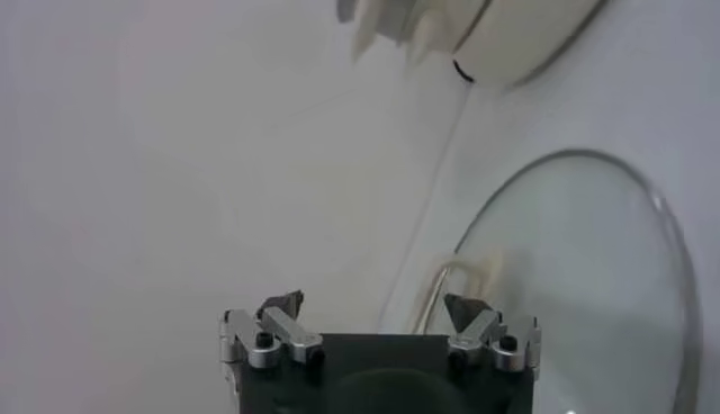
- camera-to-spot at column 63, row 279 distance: 592 millimeters.
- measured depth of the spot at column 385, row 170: 624 millimeters.
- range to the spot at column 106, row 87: 579 millimeters.
